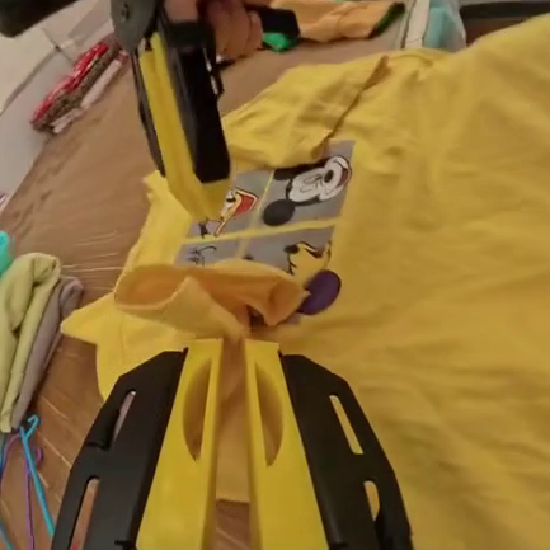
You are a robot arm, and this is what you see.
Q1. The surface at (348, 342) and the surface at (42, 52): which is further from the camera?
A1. The surface at (42, 52)

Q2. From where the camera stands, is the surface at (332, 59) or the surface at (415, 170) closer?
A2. The surface at (415, 170)

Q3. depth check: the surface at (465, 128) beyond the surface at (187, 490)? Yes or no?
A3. Yes

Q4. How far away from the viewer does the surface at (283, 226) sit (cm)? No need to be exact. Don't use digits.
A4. Twenty-nine centimetres

